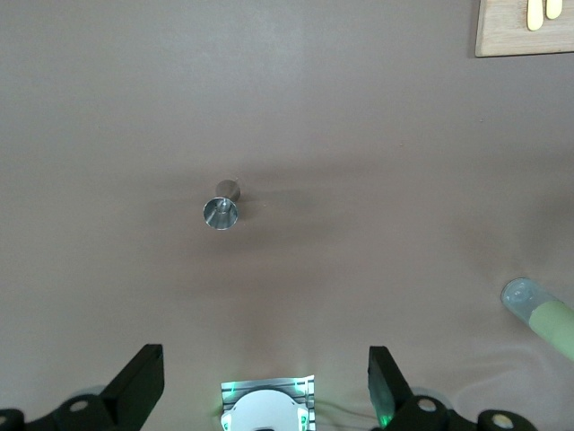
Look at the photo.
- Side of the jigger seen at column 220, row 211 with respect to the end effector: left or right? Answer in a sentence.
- The lateral correction needed for the jigger seen at column 220, row 211 is to the left.
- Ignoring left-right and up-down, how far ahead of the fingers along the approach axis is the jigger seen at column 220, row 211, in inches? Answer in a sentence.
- The axial distance from the jaws to the jigger seen at column 220, row 211 is 12.9 inches.
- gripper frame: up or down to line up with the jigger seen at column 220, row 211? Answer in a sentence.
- For pointing at the jigger seen at column 220, row 211, the required vertical shift in gripper coordinates is up.
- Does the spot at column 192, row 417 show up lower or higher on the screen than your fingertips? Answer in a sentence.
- The spot at column 192, row 417 is lower in the picture.
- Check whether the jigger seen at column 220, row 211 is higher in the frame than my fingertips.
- Yes.
